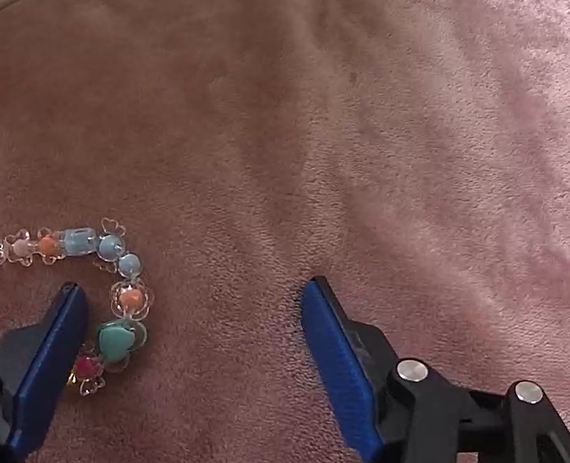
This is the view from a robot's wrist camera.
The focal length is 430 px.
Along the camera's viewing axis, the surface at (291, 105) is 152 millimeters out.
The picture puts the surface at (214, 61) at a depth of 157 millimeters.
In this image, the depth of the surface at (82, 187) is roughly 123 millimeters.
Taking depth into account, the surface at (214, 61) and the surface at (82, 187) are 74 millimeters apart.
Measured from the camera, the surface at (46, 156) is 125 millimeters away.
